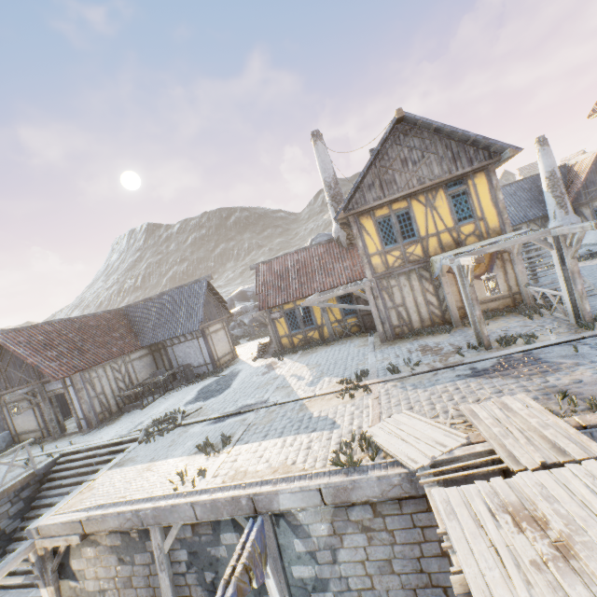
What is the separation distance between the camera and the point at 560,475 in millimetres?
4027

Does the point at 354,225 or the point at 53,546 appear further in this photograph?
the point at 354,225

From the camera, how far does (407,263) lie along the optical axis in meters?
12.9

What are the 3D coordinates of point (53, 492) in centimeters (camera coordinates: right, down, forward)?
(-931, 736, 1134)

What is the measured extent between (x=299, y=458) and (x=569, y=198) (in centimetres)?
2467

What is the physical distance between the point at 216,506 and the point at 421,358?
7.57 meters

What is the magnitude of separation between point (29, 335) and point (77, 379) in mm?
3778

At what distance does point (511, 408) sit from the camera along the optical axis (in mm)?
5746

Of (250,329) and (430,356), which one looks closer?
(430,356)

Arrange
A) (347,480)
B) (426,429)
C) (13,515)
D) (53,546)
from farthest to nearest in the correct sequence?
(13,515), (53,546), (426,429), (347,480)

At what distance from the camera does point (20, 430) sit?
15945 mm

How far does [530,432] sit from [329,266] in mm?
13499

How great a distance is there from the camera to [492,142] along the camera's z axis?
35.8ft

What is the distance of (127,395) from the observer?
54.3ft

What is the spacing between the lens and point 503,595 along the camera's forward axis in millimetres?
2938

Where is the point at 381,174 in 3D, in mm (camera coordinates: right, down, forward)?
(3453, -5169, 12484)

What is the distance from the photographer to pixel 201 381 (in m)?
17.8

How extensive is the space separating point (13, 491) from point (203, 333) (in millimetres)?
10253

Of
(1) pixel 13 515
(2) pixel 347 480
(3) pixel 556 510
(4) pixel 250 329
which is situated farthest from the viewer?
(4) pixel 250 329

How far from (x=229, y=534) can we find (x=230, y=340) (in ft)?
51.4

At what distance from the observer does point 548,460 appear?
14.2 ft

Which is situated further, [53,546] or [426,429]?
[53,546]

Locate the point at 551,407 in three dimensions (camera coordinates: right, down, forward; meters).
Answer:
(4.91, 2.11, 5.79)
